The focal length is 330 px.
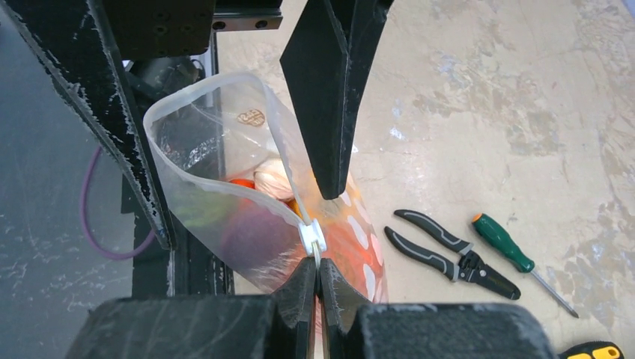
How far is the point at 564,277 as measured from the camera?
400 millimetres

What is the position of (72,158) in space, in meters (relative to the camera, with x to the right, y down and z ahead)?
(-0.352, -0.035, 0.451)

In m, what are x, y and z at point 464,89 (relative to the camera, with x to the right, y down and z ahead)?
(0.218, -0.145, 0.498)

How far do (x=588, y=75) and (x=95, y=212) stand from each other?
752mm

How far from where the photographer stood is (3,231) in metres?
0.416

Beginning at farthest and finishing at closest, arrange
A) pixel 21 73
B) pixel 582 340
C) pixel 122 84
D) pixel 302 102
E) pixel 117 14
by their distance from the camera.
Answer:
pixel 21 73, pixel 582 340, pixel 302 102, pixel 117 14, pixel 122 84

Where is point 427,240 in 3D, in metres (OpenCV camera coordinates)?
(0.134, 0.073, 0.416)

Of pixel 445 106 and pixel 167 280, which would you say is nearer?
pixel 167 280

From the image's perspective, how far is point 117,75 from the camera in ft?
0.280

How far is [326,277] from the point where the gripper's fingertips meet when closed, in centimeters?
3.8

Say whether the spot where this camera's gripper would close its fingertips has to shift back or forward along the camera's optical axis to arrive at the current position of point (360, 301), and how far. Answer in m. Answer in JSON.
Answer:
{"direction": "back", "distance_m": 0.058}

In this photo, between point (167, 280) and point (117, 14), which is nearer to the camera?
point (117, 14)

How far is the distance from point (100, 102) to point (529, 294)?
1.522ft

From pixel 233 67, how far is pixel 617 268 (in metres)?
0.599

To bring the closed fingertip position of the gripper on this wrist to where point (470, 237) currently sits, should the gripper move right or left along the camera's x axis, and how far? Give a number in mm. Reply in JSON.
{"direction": "right", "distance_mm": 192}

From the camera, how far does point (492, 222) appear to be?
39.8 centimetres

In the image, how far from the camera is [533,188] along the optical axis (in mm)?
441

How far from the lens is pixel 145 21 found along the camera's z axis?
0.386ft

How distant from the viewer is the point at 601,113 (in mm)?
482

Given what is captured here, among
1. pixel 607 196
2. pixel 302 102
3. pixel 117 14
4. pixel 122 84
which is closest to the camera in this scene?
pixel 122 84

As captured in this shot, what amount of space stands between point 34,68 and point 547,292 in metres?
0.798

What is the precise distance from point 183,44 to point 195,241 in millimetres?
325

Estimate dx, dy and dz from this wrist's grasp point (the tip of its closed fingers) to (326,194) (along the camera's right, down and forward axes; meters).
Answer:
(0.004, -0.031, 0.001)

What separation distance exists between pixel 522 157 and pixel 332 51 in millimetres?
439

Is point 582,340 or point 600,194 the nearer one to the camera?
point 582,340

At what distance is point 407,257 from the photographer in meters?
0.409

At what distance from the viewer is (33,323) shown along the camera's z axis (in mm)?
377
